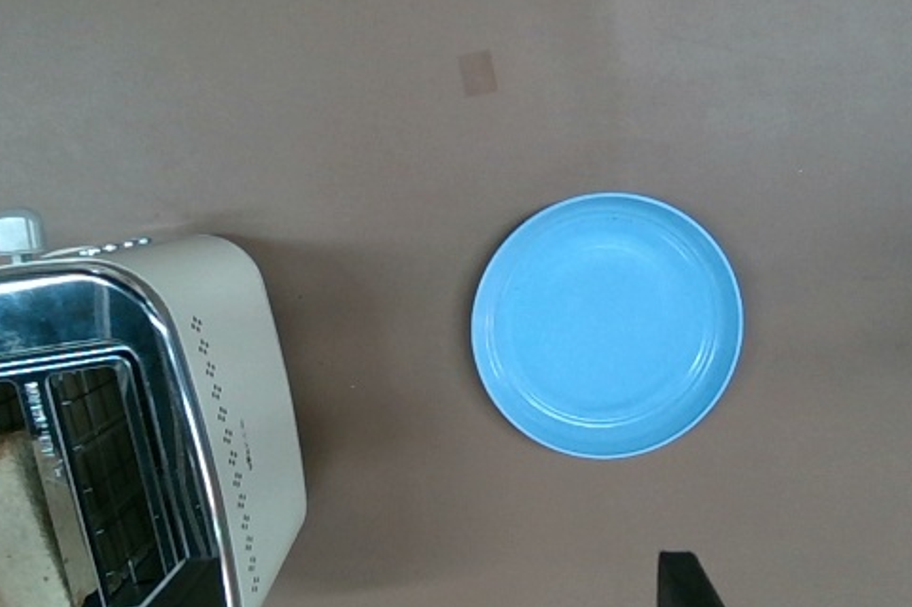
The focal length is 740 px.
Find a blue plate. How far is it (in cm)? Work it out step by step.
Location: (606, 328)
Edge pixels: (511, 422), (702, 230)
Size in the image = sqrt((702 - 511)^2 + (422 - 230)^2) = 271 px
Physical size: about 19.8 cm
Distance = focal length * physical size / size in the image = 740 * 19.8 / 271 = 54.1 cm
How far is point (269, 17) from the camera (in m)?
0.515
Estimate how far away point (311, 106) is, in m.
0.525
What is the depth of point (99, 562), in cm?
39.1
